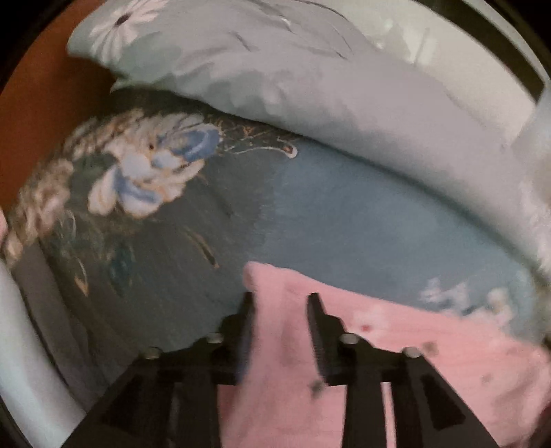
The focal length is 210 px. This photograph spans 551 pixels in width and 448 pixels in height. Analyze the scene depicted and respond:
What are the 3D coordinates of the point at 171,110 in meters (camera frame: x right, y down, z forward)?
(-0.169, -0.207, 0.257)

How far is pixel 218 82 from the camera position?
196 millimetres

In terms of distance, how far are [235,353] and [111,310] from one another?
126 mm

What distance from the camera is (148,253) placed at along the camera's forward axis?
149 mm

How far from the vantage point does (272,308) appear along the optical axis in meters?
0.14

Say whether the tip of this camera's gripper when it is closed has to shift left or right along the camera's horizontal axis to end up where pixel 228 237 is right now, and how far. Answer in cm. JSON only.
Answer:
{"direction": "left", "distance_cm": 3.8}

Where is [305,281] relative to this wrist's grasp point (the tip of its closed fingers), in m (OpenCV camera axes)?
(0.020, -0.006, 0.020)

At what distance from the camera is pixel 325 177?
0.20m

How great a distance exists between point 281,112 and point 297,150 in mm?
52

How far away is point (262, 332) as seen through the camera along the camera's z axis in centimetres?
13.0

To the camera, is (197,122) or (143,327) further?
(197,122)

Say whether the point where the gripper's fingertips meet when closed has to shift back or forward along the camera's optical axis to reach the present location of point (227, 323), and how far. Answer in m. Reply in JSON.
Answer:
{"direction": "back", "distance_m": 0.040}

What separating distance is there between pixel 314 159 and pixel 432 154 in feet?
0.49

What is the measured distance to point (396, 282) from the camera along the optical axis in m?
0.15

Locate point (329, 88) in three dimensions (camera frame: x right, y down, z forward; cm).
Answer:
(6.1, -17.9, 19.4)

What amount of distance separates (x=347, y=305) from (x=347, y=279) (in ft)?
0.07

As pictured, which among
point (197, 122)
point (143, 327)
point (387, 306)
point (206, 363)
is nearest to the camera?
point (206, 363)

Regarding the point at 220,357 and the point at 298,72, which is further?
the point at 298,72

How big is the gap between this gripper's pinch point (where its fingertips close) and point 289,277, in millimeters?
23

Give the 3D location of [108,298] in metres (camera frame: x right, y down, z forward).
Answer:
(-0.138, 0.047, 0.126)

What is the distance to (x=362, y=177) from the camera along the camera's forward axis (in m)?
0.21

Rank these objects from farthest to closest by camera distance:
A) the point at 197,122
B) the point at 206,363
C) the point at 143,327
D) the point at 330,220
the point at 197,122 > the point at 330,220 > the point at 143,327 > the point at 206,363

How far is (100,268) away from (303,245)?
0.18 meters

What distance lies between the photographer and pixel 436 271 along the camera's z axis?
0.16 m

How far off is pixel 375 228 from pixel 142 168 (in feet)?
0.84

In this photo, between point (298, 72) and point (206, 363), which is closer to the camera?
point (206, 363)

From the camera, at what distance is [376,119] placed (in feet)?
0.63
